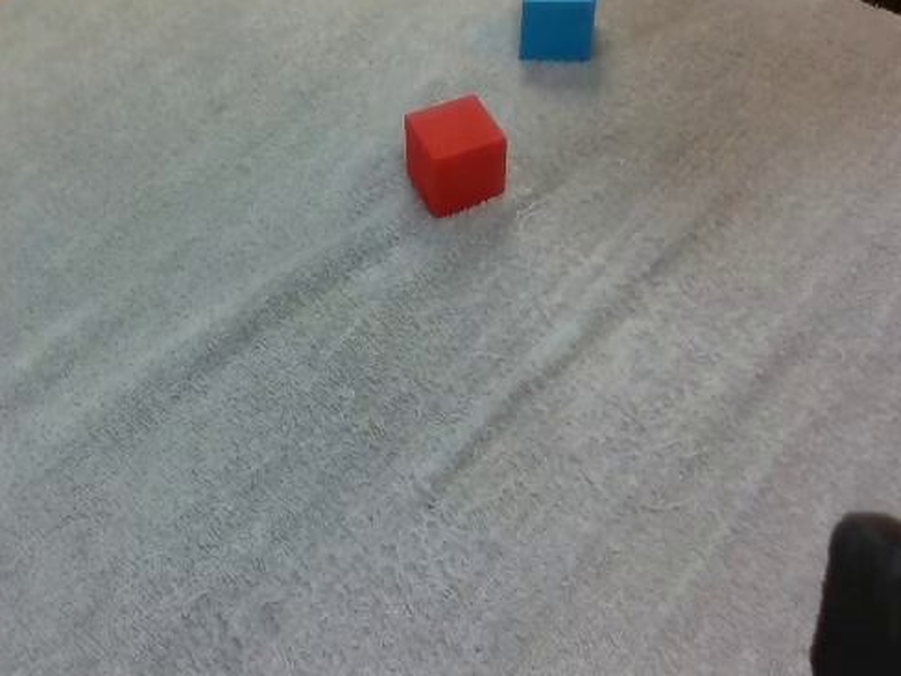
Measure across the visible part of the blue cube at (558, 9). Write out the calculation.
Physical size ~ 3.8 cm
Endpoints: (522, 7), (594, 12)
Size in the image = sqrt((594 - 522)**2 + (12 - 7)**2) = 72 px
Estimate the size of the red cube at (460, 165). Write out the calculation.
Physical size ~ 5.3 cm
Endpoints: (440, 103), (474, 205)
Size in the image = sqrt((474 - 440)**2 + (205 - 103)**2) = 108 px
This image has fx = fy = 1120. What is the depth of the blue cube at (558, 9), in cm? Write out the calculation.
Distance = focal length * physical size / size in the image = 1120 * 3.8 / 72 = 59.1 cm
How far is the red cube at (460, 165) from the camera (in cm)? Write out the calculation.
Distance = focal length * physical size / size in the image = 1120 * 5.3 / 108 = 55.0 cm
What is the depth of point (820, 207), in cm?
55.0
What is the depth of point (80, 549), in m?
0.47
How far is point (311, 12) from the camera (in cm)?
68.4
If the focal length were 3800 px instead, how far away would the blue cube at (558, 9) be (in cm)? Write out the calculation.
Distance = focal length * physical size / size in the image = 3800 * 3.8 / 72 = 200.6 cm
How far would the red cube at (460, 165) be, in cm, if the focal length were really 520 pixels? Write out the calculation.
Distance = focal length * physical size / size in the image = 520 * 5.3 / 108 = 25.5 cm
